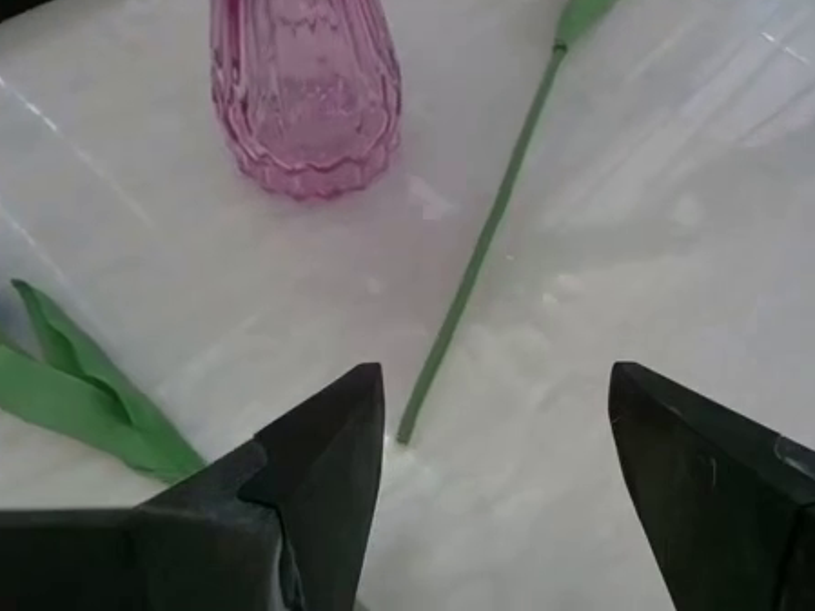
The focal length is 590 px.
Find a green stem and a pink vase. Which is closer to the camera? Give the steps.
Green stem: pixel (492, 223), depth ≈ 22.9 cm
Pink vase: pixel (305, 75), depth ≈ 18.6 cm
Comparison: 18.6 < 22.9
Closer: pink vase
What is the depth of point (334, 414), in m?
0.08
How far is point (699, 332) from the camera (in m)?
0.21
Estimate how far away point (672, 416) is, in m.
0.08
